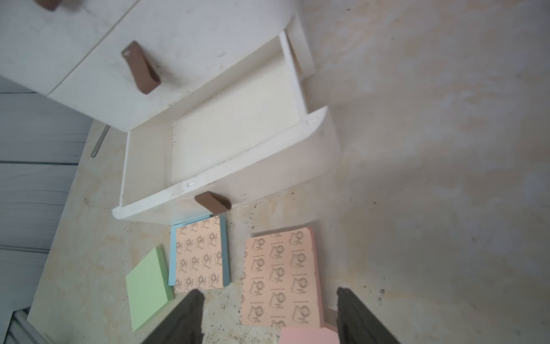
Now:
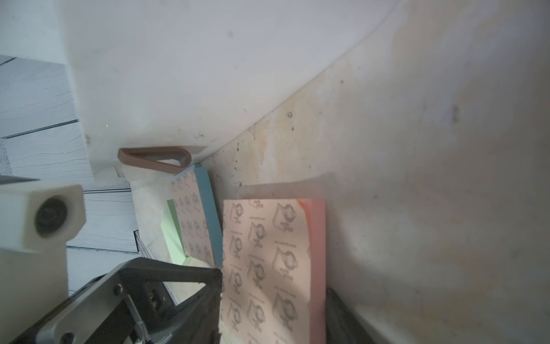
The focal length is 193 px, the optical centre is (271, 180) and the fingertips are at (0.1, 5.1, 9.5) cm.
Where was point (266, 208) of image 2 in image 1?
[284, 236]
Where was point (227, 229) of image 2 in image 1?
[249, 256]
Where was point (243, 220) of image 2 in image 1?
[265, 246]
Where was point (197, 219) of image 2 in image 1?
[210, 252]
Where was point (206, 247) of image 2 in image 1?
[214, 274]
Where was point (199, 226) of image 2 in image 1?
[210, 258]
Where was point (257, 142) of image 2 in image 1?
[270, 203]
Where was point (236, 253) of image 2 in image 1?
[258, 268]
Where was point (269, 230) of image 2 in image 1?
[286, 247]
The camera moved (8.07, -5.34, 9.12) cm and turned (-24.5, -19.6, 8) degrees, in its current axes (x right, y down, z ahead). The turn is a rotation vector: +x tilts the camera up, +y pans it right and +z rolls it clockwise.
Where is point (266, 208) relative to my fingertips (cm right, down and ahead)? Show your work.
Match in image 1: (284, 236)
Lens distortion: small
With the camera's turn undone = (284, 236) rotated by (24.5, 19.6, -8) degrees = (357, 145)
Disparity in x = 357 − 266 = 91 px
Pixels from centre = 357 − 271 = 86 px
Depth = (focal length × move right − pixels from centre × move ahead) / disparity = (193 × 8.07 − 86 × 9.12) / 91 = (1557.51 − 784.32) / 91 = 773.19 / 91 = 8.5 cm
Right of the camera = (x − centre x) × depth / focal length = (266 − 271) × 8.5 / 193 = -0.2 cm
Down from the camera = (y − centre y) × depth / focal length = (208 − 180) × 8.5 / 193 = 1.2 cm
Offset = (right, down, depth) − fingertips = (-0.2, 1.2, 8.5) − (0.1, 5.1, 9.5) = (-0.3, -3.9, -1.0) cm
Between the fingers? no
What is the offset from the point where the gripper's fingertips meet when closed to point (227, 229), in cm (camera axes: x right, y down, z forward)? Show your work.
Match in image 1: (249, 256)
Lens distortion: small
With the camera's turn undone = (249, 256) rotated by (24.5, 19.6, -8) degrees = (321, 168)
Disparity in x = 321 − 227 = 94 px
Pixels from centre = 321 − 271 = 50 px
Depth = (focal length × move right − pixels from centre × move ahead) / disparity = (193 × 8.07 − 50 × 9.12) / 94 = (1557.51 − 456) / 94 = 1101.51 / 94 = 11.7 cm
Right of the camera ≈ -2.7 cm
Down from the camera ≈ 2.8 cm
Offset = (right, down, depth) − fingertips = (-2.7, 2.8, 11.7) − (0.1, 5.1, 9.5) = (-2.8, -2.3, 2.2) cm
Between the fingers? no
